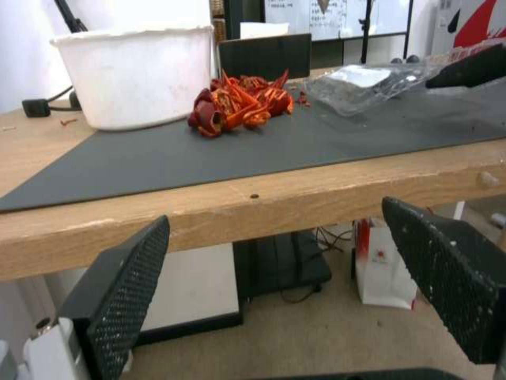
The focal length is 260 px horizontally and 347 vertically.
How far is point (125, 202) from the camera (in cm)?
18.0
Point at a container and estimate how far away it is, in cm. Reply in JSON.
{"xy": [139, 78], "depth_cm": 31.7}
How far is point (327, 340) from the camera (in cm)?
99.2
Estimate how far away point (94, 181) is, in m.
0.211
